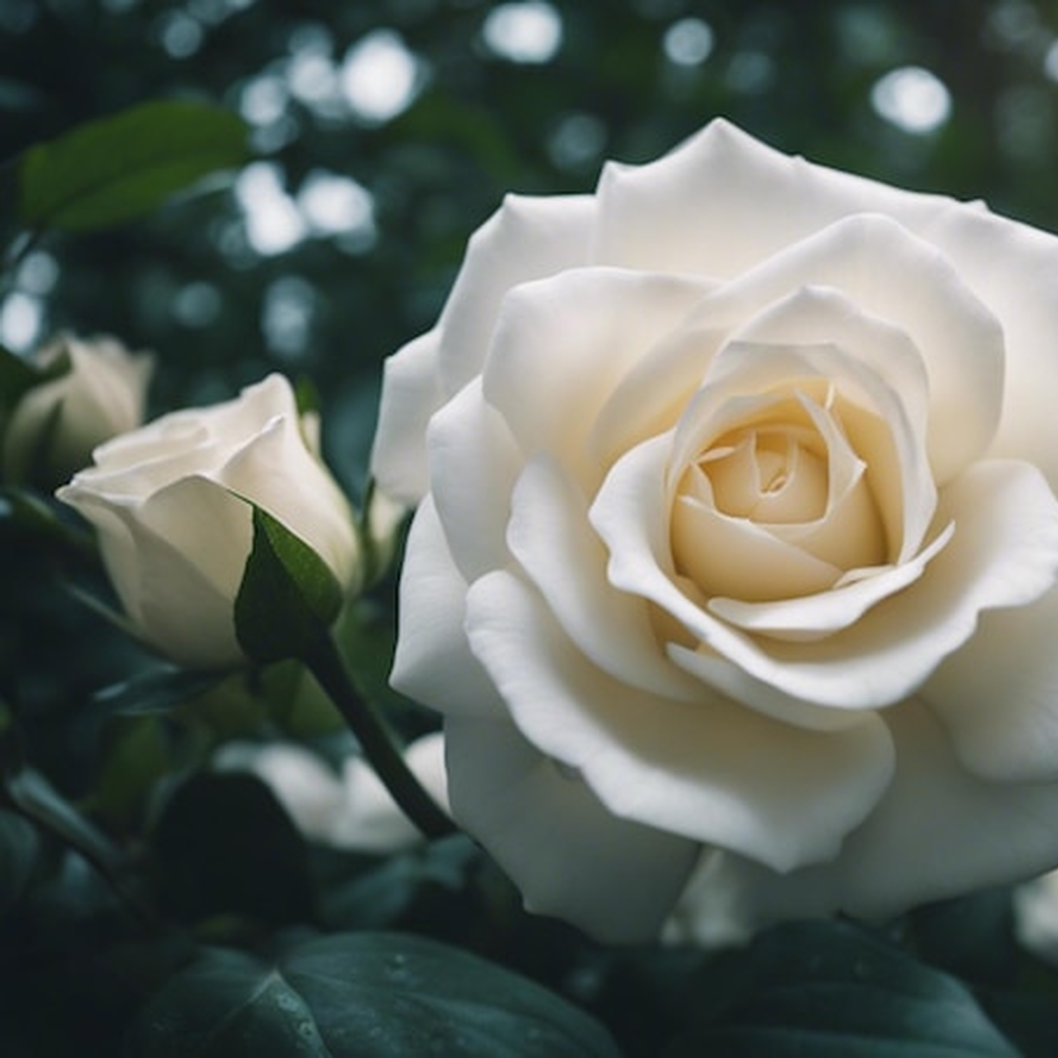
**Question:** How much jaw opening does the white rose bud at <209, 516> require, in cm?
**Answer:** 3.4 centimeters

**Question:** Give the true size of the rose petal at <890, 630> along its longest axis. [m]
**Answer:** 0.052 meters

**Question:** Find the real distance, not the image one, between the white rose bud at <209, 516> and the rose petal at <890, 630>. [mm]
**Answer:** 89 millimeters

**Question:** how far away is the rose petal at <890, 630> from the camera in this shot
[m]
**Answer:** 0.252 meters

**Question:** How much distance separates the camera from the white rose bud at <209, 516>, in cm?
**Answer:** 27.0 centimeters

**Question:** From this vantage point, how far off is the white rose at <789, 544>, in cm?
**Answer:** 25.6 centimeters

